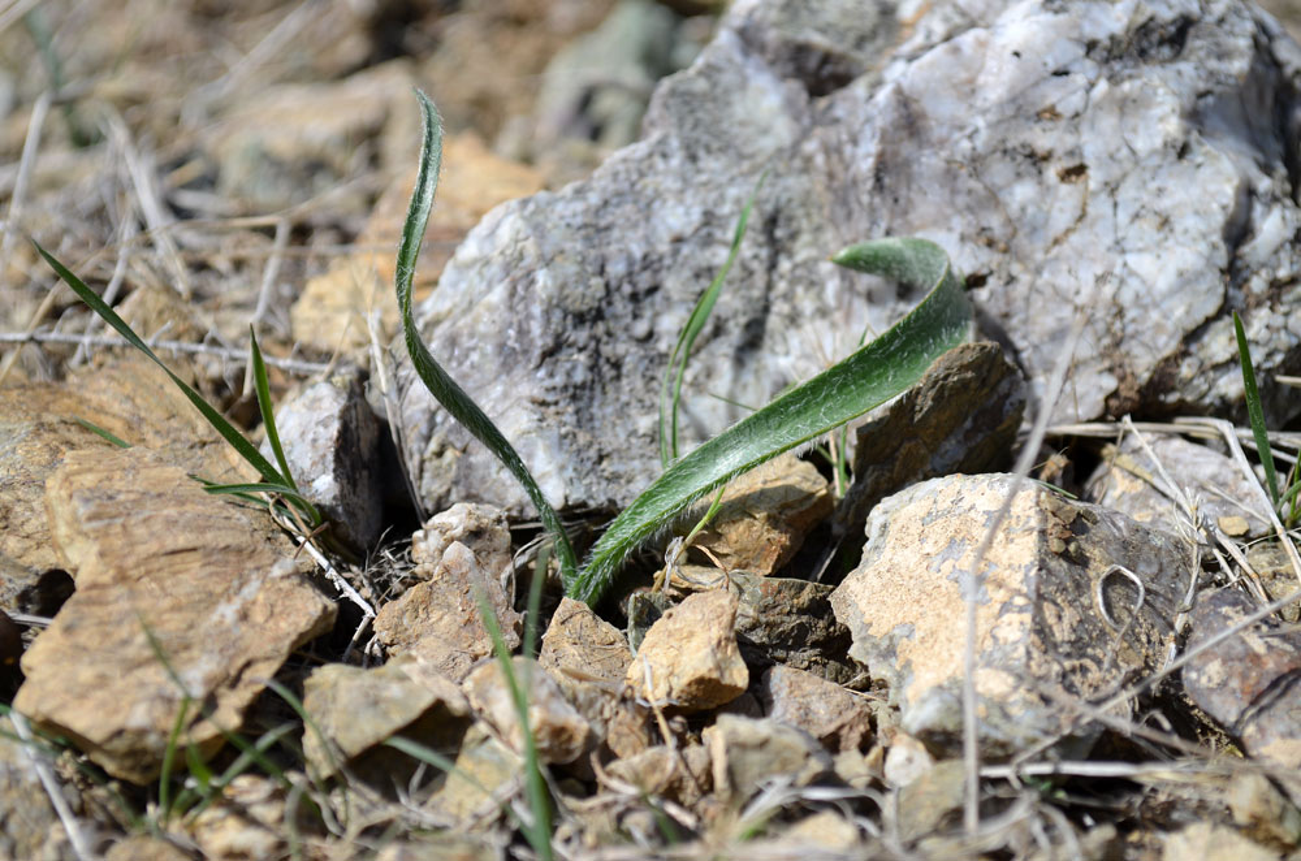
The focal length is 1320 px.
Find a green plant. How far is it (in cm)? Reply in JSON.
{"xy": [743, 436], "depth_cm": 22.6}
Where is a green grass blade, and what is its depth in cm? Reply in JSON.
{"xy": [427, 359], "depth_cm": 21.8}
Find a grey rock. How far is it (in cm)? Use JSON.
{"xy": [1016, 608], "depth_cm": 20.4}
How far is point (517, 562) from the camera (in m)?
0.239
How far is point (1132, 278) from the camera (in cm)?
25.2
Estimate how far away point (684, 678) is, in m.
0.206
